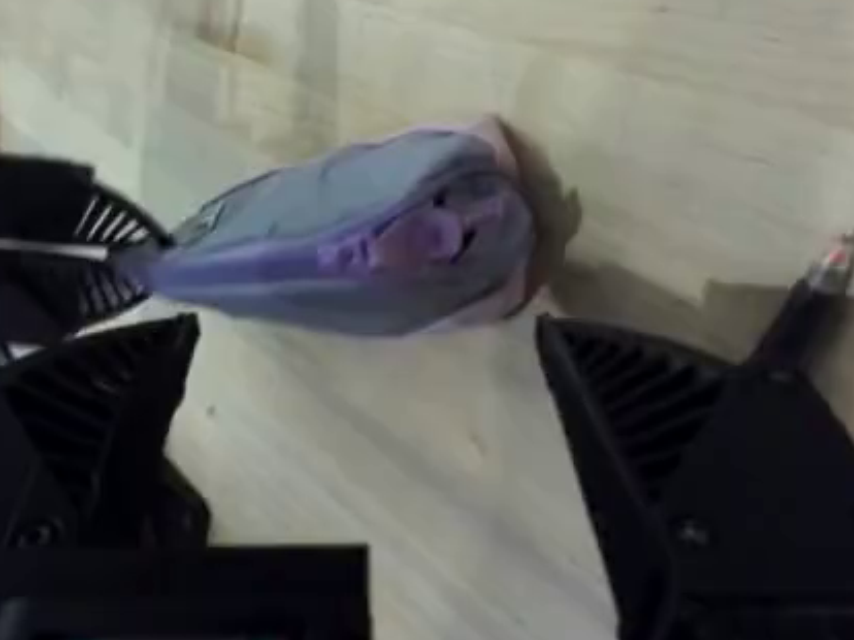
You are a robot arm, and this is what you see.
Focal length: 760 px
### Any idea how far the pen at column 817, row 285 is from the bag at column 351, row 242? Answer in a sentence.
The pen and the bag sit about 142 mm from each other.

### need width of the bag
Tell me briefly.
Measured across, the bag comes to 75 mm.

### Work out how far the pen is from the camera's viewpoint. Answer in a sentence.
The pen has a depth from the camera of 225 mm.

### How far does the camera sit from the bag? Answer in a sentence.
Relative to the camera, the bag sits at a depth of 249 mm.

